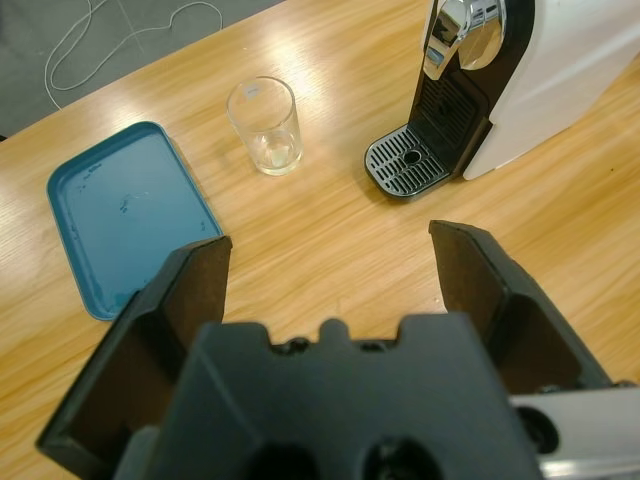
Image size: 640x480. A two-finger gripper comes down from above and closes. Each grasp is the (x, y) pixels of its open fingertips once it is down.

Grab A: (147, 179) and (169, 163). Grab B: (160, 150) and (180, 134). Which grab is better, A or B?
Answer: B

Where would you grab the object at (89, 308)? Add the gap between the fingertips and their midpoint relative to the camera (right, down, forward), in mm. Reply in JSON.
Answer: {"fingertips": [[53, 230], [73, 218]], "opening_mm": 29, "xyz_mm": [-333, -44, 371]}

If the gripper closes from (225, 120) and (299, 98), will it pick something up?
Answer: Yes

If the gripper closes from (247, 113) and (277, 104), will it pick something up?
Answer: No

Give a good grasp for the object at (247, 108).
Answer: [[225, 123], [301, 101]]

